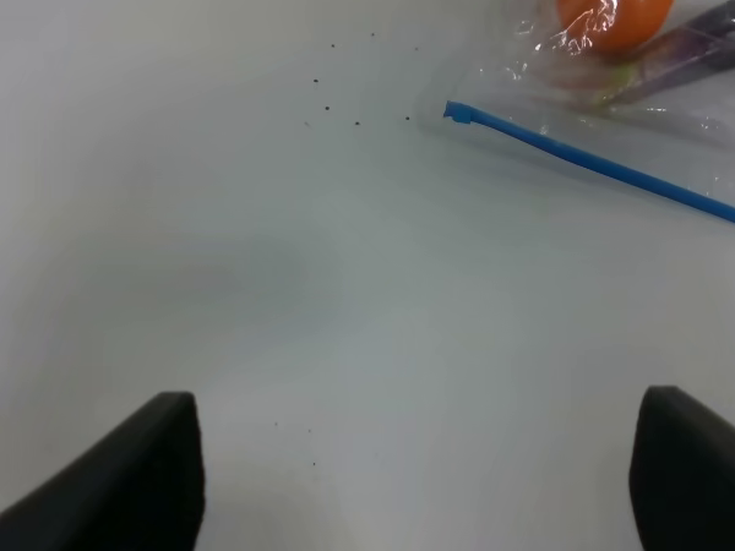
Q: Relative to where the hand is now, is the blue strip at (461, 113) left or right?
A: right
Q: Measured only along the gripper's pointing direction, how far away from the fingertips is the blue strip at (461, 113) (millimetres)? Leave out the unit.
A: 376
